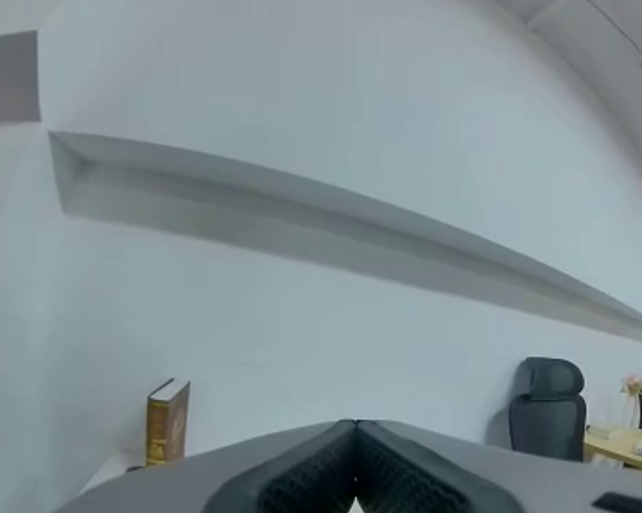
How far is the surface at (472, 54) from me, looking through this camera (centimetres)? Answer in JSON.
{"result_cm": 82.9}
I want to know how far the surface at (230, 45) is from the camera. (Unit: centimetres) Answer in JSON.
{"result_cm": 58.0}
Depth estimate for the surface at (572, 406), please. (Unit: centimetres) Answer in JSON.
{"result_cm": 73.9}
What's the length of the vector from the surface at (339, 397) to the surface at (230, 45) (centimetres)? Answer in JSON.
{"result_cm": 94.2}
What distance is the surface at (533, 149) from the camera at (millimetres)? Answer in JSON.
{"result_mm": 827}
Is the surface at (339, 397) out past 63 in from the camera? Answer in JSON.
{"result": false}
